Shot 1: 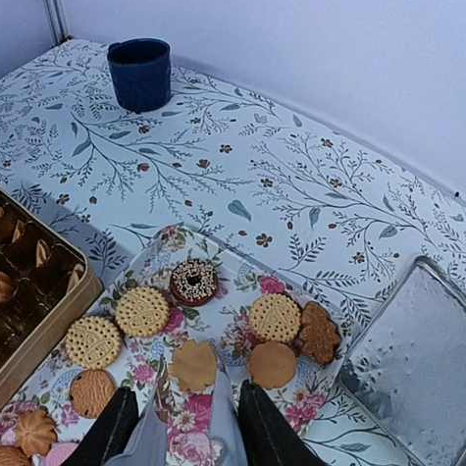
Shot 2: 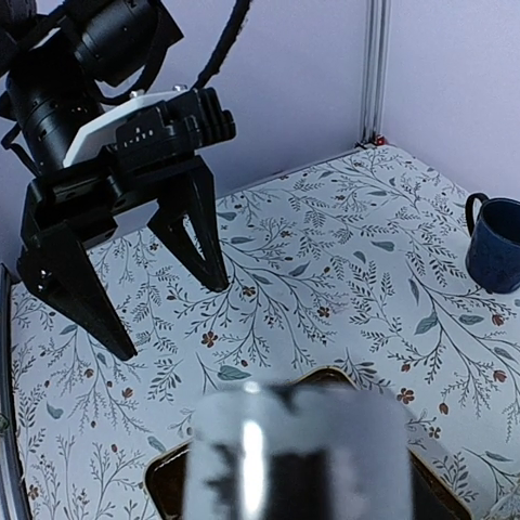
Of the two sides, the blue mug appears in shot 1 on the left.
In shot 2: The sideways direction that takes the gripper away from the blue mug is left.
